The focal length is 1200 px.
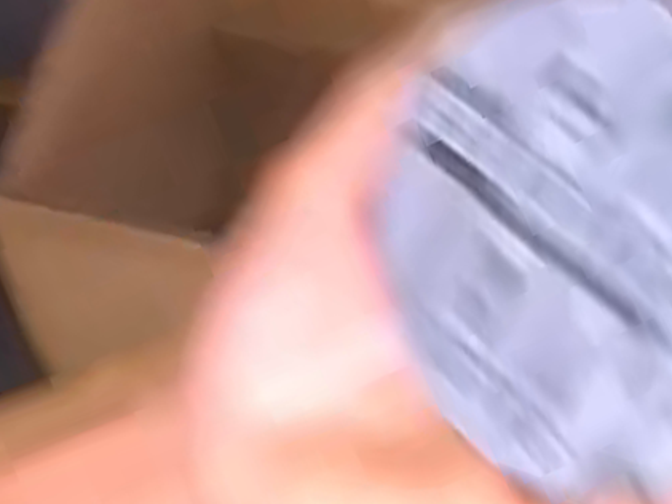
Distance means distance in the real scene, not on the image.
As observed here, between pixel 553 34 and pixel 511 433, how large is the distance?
3.20 inches

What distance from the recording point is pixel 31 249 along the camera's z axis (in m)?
0.543

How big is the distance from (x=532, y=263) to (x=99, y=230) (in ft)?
1.055

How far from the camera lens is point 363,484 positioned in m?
0.282

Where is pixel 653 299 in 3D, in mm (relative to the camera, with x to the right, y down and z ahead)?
(60, 9, 226)

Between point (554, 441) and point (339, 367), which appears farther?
point (339, 367)

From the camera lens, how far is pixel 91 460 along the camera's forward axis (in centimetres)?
31.0

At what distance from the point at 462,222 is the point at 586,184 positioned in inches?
1.30

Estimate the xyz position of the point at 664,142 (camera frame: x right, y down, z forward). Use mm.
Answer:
(61, -20, 225)

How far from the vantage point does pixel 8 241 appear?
541mm

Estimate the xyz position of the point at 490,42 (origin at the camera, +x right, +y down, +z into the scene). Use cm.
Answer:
(3.2, -4.3, 25.1)

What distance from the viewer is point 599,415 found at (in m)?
0.234

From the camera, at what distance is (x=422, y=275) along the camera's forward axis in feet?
0.871

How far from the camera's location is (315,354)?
0.290 m

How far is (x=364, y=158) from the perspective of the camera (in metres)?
0.278

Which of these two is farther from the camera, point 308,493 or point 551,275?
point 308,493

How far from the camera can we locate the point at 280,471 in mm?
286

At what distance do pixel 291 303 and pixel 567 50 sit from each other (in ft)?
0.303

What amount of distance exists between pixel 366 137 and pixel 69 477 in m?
0.118

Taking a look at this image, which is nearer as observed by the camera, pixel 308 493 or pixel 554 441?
pixel 554 441

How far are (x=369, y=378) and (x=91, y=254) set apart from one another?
282mm
